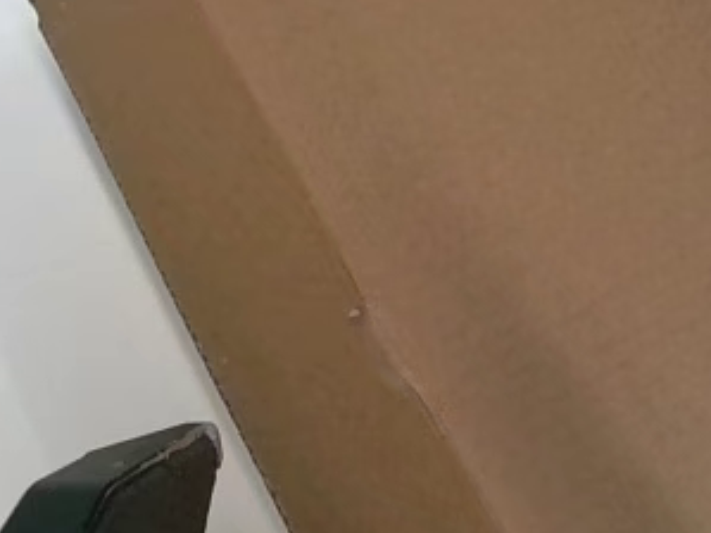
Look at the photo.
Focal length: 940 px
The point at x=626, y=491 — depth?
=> Estimated at 15.6 centimetres.
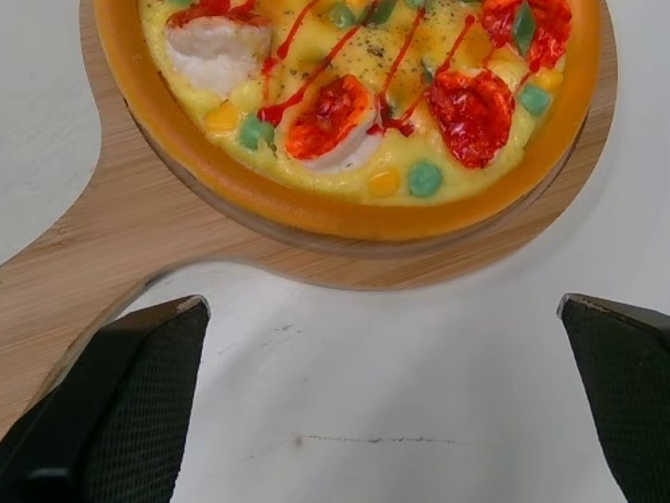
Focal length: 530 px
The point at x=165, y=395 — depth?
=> Estimated at 8.0 centimetres.
